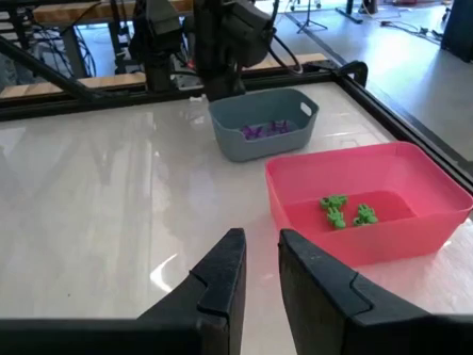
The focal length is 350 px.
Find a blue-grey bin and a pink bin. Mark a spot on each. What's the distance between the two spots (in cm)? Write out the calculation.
Blue-grey bin: pixel (256, 108), depth ≈ 55.0 cm
Pink bin: pixel (386, 175), depth ≈ 43.3 cm
Gap across the image ≈ 19.2 cm
Depth gap = 55.0 - 43.3 = 11.7 cm
Straight-line distance = sqrt(gap across the image^2 + depth gap^2) = sqrt(19.2^2 + 11.7^2) = 22.5 cm
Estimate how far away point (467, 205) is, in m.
0.329
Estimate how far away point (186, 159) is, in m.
0.526
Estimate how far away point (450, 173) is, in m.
0.440
